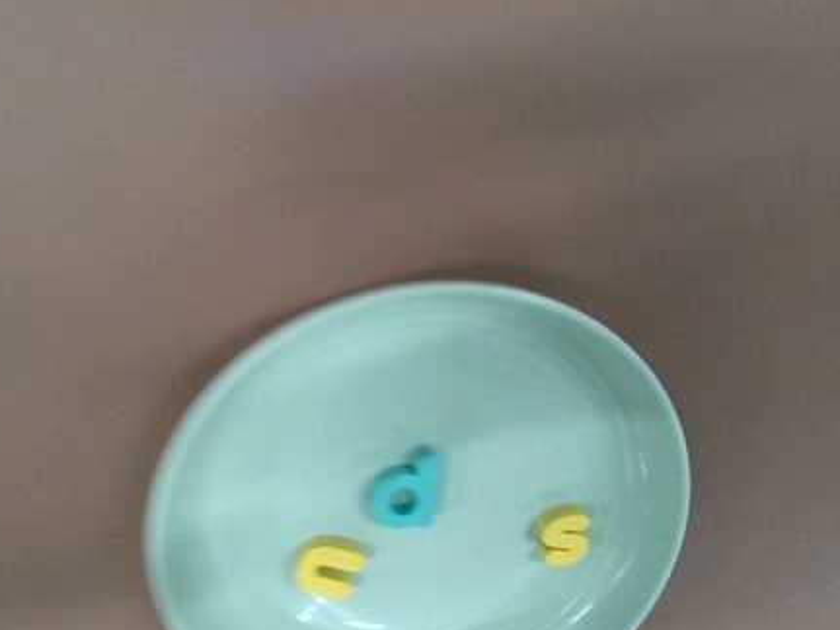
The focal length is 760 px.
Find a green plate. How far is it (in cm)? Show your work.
Pixel: (219, 441)
Edges: (148, 581), (685, 447)
Apparent size = sqrt((685 - 148)**2 + (581 - 447)**2) = 553 px
Actual size ~ 19.8 cm
Depth = focal length * actual size / apparent size = 760 * 19.8 / 553 = 27.2 cm
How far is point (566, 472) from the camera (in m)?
0.294
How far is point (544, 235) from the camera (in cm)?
25.8
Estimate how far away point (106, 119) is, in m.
0.226
